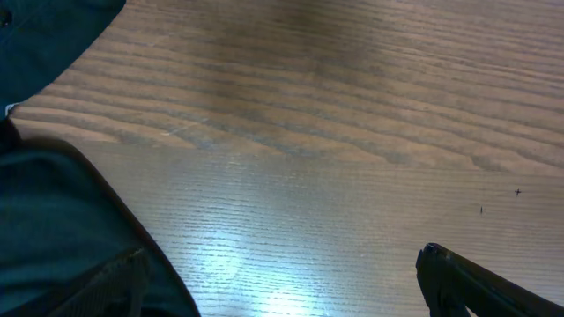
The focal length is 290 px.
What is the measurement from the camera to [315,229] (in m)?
0.25

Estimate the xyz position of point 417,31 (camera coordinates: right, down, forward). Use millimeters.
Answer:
(114, -109, 243)

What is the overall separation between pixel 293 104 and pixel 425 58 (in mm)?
121

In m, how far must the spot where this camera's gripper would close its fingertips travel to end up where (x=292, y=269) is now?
0.16

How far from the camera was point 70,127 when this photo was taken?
0.731 feet

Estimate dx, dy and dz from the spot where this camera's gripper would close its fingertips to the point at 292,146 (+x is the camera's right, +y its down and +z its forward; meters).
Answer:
(0.008, -0.044, 0.144)

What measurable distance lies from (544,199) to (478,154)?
79 millimetres

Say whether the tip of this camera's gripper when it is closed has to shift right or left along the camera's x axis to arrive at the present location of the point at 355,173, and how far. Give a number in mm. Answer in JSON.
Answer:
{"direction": "right", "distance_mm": 62}

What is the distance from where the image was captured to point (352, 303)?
0.25 m

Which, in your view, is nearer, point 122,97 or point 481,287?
point 481,287

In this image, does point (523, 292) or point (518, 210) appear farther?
point (518, 210)

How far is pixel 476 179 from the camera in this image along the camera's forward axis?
256 mm

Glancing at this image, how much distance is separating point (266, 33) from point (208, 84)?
0.06 metres

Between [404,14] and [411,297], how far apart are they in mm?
249

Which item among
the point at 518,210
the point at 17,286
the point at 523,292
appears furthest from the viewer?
the point at 518,210

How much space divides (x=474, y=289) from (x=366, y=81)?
199 mm

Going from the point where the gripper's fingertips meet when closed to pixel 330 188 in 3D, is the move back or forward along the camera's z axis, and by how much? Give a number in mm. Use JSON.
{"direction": "forward", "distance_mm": 149}

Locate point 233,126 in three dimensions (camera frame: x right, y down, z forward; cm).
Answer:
(-4.2, -2.7, 23.4)

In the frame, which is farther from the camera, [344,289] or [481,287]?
[344,289]

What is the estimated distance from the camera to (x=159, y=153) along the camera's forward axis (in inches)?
9.07

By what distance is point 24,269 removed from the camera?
221mm

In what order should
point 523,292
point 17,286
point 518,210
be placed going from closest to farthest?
point 523,292 < point 17,286 < point 518,210

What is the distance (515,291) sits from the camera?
6.2 cm

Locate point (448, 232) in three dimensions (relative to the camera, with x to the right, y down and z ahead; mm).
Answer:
(148, 66, 257)

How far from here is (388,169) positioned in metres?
0.25

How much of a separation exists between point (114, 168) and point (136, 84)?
70 mm

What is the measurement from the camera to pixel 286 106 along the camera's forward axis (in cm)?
23.7
